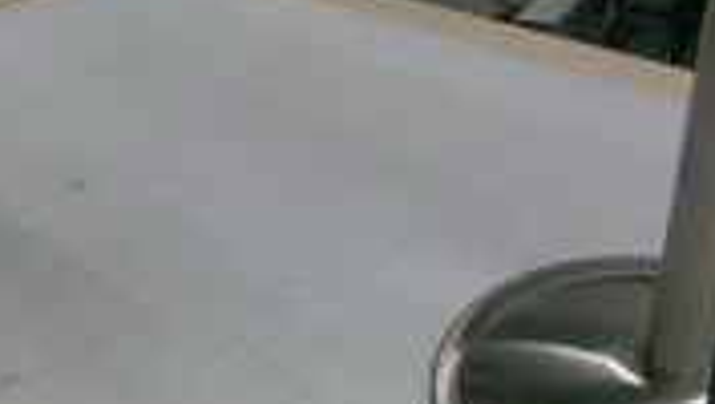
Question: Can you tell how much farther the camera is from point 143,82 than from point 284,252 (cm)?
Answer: about 16.0 centimetres

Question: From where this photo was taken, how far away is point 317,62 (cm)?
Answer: about 54.4 centimetres

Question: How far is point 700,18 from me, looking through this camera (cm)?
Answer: about 172.9 centimetres

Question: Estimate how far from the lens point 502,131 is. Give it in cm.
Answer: about 45.9 centimetres

